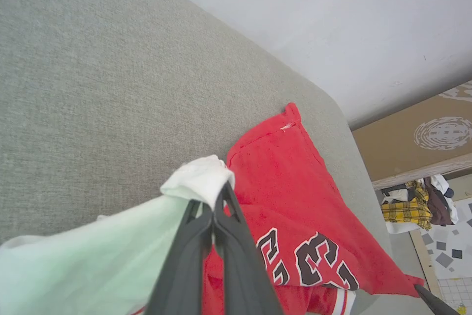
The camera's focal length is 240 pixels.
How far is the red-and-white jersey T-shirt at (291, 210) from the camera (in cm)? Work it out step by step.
Real span: about 22.3 cm
Endpoints: (239, 139), (354, 297)
Apparent span = sqrt((354 - 239)^2 + (297 - 139)^2) = 195 px
Distance from the camera = focal length * real span / apparent span = 240 * 22.3 / 195 = 27.4 cm
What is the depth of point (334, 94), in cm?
90.7
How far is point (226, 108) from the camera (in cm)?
27.7
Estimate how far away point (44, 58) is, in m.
0.17
